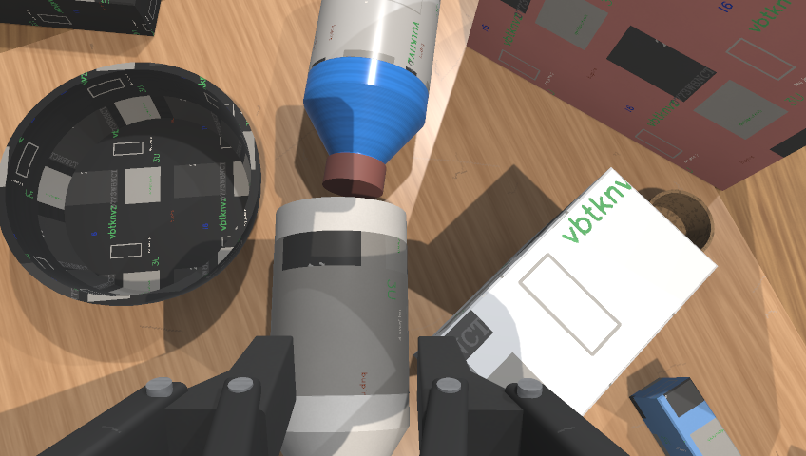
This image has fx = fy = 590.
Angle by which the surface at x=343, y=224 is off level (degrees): 4
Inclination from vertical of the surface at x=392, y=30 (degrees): 72
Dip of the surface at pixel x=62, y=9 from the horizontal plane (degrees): 90
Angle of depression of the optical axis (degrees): 75
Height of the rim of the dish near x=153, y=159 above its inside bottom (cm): 3.8
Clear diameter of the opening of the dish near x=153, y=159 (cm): 11.2
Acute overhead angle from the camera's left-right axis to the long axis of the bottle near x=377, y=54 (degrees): 83
